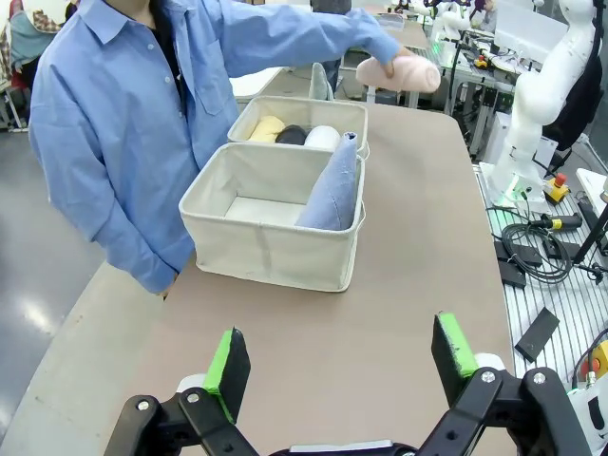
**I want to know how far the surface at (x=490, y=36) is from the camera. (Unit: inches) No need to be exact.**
The camera is 108 in from the surface at (x=490, y=36).

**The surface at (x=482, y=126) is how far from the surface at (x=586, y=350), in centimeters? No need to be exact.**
Best guess: 220 cm.

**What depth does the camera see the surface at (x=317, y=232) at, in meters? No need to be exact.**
The camera is 0.48 m from the surface at (x=317, y=232).

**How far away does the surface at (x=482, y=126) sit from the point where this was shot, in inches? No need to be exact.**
Somewhere near 93 in.

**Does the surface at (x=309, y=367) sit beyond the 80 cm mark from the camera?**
nope

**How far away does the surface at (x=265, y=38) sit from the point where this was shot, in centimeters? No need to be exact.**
66 cm or so.

